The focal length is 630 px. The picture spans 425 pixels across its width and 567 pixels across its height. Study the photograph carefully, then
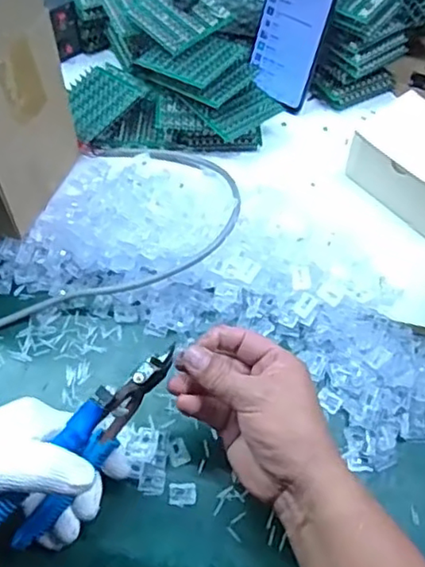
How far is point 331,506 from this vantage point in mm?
418

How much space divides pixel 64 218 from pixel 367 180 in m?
0.295

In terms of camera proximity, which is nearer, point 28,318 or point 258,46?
point 28,318

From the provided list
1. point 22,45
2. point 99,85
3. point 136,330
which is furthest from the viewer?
point 99,85

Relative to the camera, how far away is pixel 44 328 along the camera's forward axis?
575 mm

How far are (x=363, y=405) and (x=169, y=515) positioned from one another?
18.0 centimetres

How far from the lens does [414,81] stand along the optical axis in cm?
73.2

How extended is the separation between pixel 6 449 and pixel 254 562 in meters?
0.203

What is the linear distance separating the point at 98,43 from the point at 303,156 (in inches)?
11.37

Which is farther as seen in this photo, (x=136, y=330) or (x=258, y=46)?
(x=258, y=46)

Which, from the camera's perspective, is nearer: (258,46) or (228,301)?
(228,301)

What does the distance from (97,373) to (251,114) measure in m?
0.307

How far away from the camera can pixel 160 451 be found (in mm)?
515

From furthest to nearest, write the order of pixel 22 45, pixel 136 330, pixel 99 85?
pixel 99 85 > pixel 136 330 > pixel 22 45

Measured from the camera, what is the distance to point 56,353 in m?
0.563

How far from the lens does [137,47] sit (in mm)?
669

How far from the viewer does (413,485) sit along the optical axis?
50.6 cm

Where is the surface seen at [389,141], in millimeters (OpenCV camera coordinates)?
(168, -135, 595)

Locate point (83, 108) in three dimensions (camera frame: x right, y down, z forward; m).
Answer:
(-0.137, -0.185, 0.668)

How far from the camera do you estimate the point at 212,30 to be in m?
0.656

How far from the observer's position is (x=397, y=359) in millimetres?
533

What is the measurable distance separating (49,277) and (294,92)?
1.085 ft

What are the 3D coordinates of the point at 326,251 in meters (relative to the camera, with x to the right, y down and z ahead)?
(0.102, -0.029, 0.568)
